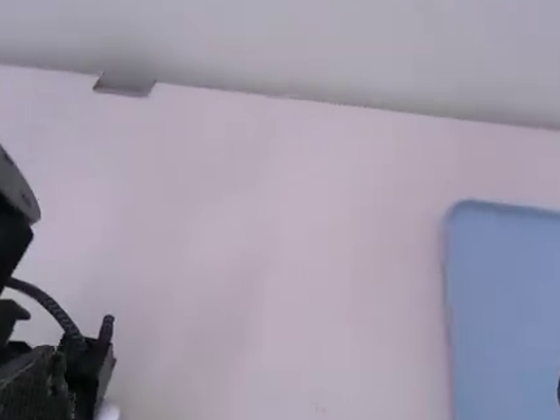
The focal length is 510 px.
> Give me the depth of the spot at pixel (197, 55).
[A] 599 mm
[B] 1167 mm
[A] 599 mm
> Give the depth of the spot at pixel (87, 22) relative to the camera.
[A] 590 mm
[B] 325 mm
[A] 590 mm
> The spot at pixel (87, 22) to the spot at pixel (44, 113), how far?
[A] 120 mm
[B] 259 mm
[A] 120 mm
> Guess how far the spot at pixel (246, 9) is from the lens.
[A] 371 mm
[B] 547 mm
[B] 547 mm
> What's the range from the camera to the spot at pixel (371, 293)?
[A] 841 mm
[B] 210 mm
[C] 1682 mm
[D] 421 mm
[D] 421 mm
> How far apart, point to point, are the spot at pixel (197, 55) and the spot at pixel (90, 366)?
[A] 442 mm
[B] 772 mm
[A] 442 mm
